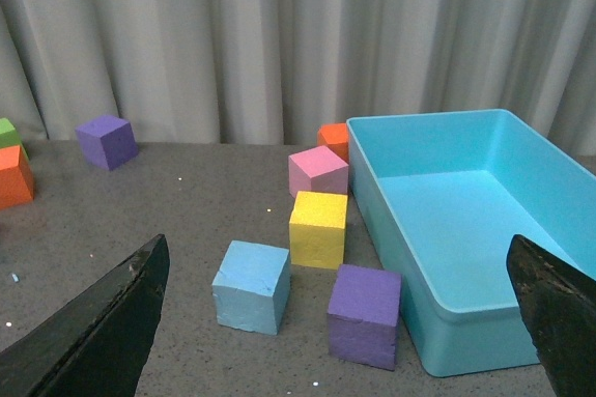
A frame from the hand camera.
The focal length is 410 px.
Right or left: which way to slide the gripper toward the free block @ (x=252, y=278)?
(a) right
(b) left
b
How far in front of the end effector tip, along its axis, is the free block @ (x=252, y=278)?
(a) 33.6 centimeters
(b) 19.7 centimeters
b
